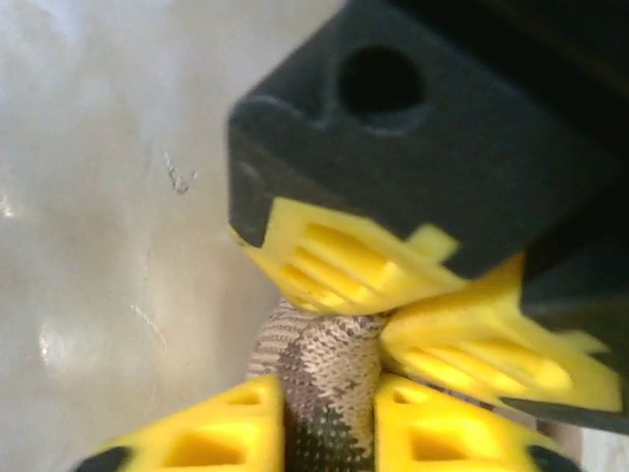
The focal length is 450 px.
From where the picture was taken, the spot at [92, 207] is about 3.6 in away.
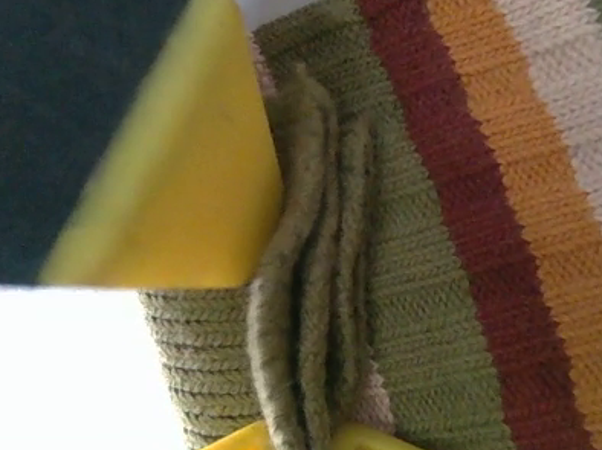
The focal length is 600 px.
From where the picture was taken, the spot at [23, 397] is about 5.6 in away.
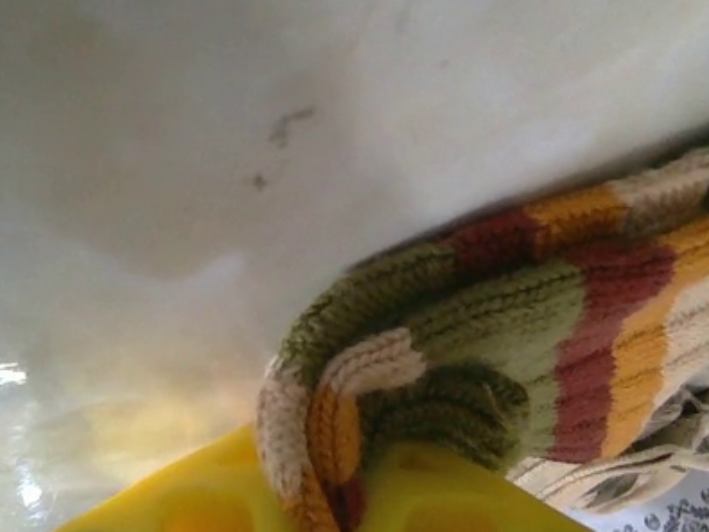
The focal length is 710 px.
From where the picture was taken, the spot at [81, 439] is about 3.2 in away.
